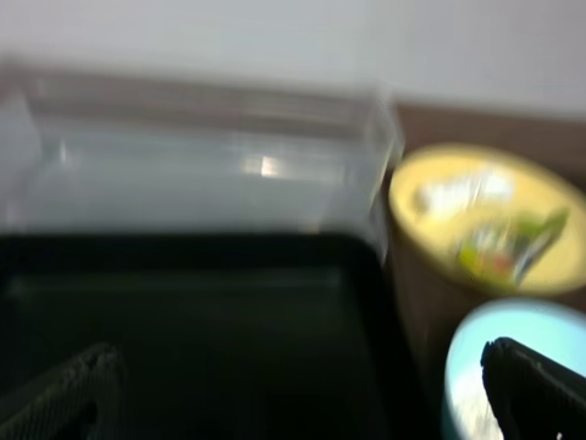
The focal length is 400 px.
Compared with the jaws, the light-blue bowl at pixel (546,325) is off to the right.
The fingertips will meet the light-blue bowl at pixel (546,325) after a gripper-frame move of 6.1 inches to the right, 3.7 inches down and 4.8 inches forward.
